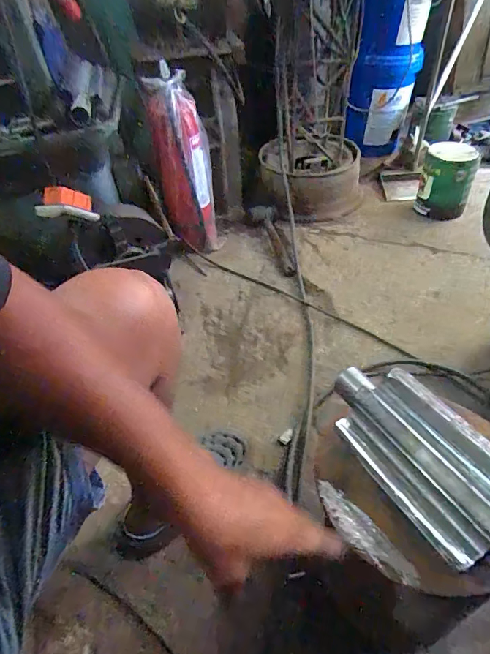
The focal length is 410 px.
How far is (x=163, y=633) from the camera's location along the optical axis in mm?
644

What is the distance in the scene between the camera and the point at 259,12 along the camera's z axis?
1.39 m

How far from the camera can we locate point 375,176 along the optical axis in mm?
1707

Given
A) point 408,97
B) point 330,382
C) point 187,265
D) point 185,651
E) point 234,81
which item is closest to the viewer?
point 185,651

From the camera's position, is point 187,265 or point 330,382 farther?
point 187,265

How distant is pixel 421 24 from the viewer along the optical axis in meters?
1.65

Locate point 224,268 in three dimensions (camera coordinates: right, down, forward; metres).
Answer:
(-0.068, -0.191, 1.342)

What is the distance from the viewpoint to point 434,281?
4.025ft

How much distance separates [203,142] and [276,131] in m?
0.50

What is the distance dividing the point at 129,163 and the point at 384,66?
4.379 ft

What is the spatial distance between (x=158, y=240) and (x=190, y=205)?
208 millimetres

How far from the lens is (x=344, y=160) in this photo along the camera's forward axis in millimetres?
1643

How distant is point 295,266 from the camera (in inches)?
52.05

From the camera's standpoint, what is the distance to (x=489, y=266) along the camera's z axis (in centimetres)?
125.5

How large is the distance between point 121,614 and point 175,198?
1.06 metres

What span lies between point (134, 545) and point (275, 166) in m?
1.30

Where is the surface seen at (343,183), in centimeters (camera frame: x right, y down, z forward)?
(34.0, -49.3, 142.9)

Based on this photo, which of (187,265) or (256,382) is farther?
(187,265)

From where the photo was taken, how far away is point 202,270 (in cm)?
133.6

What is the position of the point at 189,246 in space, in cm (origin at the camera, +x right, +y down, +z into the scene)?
(-19.0, -27.2, 140.6)

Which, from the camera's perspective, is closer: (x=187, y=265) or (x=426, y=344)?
(x=426, y=344)

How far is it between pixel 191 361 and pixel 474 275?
0.87 metres

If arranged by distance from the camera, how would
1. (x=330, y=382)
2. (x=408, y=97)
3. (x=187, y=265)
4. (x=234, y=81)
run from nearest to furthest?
(x=330, y=382) → (x=187, y=265) → (x=234, y=81) → (x=408, y=97)
